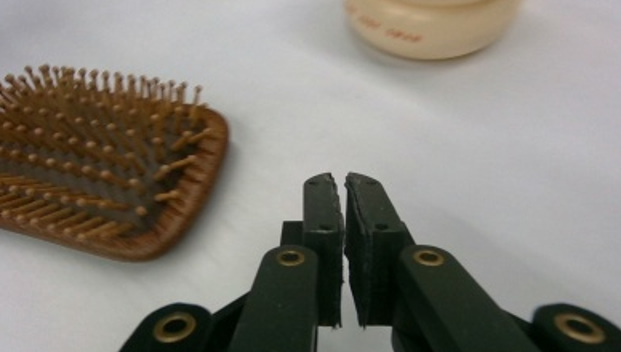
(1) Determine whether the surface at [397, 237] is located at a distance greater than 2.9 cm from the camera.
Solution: Yes.
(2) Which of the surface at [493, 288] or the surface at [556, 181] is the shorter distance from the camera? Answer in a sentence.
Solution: The surface at [493, 288] is closest.
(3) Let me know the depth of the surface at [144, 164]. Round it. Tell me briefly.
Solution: Around 14 cm.
